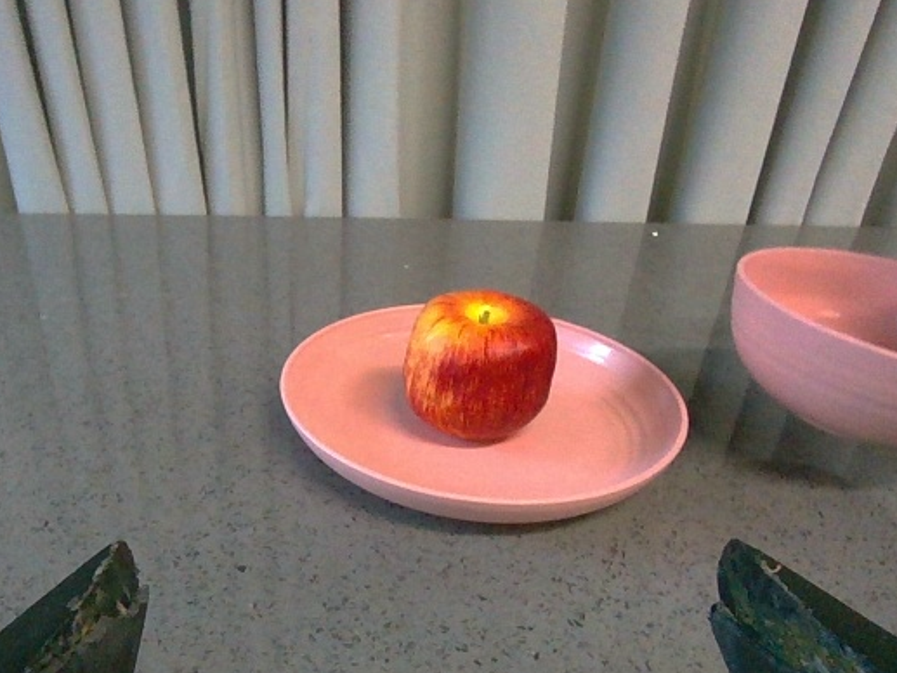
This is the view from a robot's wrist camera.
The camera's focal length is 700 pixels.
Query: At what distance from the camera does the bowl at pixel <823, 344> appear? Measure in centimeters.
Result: Approx. 27.3 centimeters.
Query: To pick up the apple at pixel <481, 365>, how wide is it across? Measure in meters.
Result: Approx. 0.068 meters.
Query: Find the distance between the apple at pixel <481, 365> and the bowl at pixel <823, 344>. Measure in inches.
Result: Approx. 5.3 inches.
